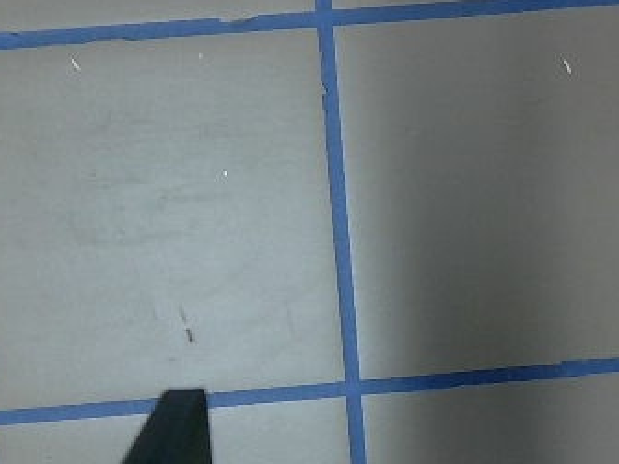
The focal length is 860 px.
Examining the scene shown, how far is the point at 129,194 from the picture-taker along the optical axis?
1.811ft

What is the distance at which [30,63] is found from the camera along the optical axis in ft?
1.781

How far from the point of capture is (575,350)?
0.548m

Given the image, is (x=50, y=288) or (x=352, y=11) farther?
(x=50, y=288)

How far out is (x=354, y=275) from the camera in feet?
1.806

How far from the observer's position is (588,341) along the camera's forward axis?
0.547 m

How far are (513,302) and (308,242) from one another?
0.137 m

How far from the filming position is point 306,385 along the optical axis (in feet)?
1.852

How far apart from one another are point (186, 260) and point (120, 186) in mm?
61

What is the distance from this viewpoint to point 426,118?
531 mm

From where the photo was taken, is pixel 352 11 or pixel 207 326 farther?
pixel 207 326

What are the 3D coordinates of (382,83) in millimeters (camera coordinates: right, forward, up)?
(45, 530, 92)

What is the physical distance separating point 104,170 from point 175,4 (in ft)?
0.366

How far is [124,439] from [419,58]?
0.309 meters

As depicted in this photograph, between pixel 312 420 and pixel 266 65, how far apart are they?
0.230m

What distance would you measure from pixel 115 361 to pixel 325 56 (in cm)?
23.6

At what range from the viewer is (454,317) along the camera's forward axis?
0.550 metres

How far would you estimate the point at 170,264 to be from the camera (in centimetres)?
55.7

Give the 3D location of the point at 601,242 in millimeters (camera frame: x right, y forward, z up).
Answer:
(186, 536, -7)

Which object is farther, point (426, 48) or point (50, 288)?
point (50, 288)

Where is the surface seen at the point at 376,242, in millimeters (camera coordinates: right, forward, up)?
(43, 546, -6)
